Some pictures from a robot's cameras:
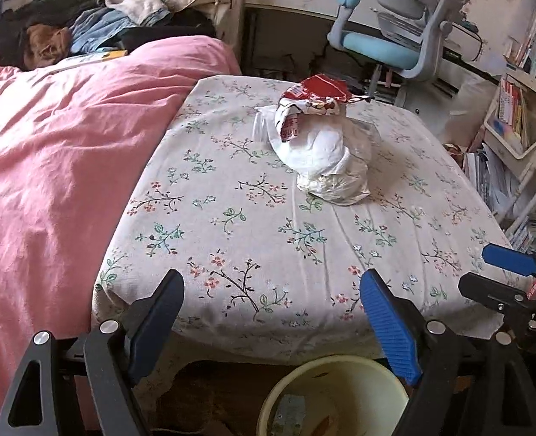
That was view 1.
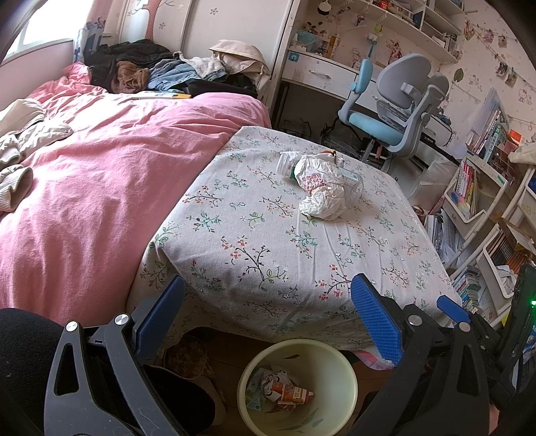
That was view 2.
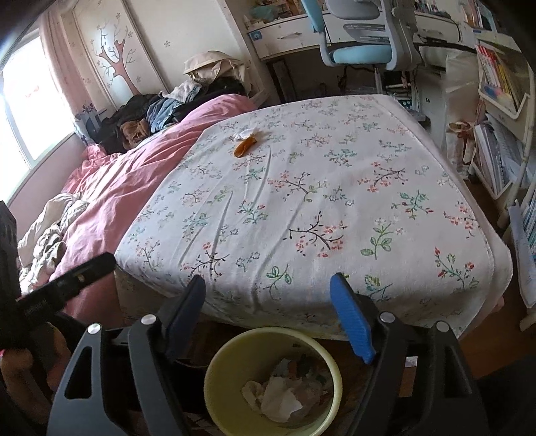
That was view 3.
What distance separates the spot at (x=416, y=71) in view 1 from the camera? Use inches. The spot at (x=416, y=71) in view 1 appears at a camera distance of 26.5 in.
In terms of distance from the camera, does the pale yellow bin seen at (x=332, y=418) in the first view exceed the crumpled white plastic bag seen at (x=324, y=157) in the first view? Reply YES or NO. YES.
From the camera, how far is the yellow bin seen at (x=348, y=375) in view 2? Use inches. The yellow bin seen at (x=348, y=375) in view 2 is at a depth of 11.4 in.
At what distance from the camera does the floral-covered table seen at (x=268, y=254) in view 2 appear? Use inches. The depth of the floral-covered table seen at (x=268, y=254) in view 2 is 9.5 in.
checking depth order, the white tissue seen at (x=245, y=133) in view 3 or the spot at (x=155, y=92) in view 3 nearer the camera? Between the white tissue seen at (x=245, y=133) in view 3 and the spot at (x=155, y=92) in view 3, the one closer to the camera is the white tissue seen at (x=245, y=133) in view 3.
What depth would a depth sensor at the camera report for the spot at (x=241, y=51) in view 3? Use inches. The spot at (x=241, y=51) in view 3 sits 33.1 in from the camera.
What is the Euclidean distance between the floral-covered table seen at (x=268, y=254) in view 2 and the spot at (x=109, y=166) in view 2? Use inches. The floral-covered table seen at (x=268, y=254) in view 2 and the spot at (x=109, y=166) in view 2 are 11.1 in apart.
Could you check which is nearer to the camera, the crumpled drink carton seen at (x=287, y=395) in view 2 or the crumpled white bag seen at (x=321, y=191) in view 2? Out of the crumpled drink carton seen at (x=287, y=395) in view 2 and the crumpled white bag seen at (x=321, y=191) in view 2, closest to the camera is the crumpled white bag.
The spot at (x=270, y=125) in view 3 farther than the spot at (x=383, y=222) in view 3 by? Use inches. How much farther the spot at (x=270, y=125) in view 3 is than the spot at (x=383, y=222) in view 3 from the camera: 10.6 in.
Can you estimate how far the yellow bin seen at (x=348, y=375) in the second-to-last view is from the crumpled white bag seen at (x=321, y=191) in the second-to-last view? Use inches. The actual distance between the crumpled white bag seen at (x=321, y=191) in the second-to-last view and the yellow bin seen at (x=348, y=375) in the second-to-last view is close to 13.9 in.
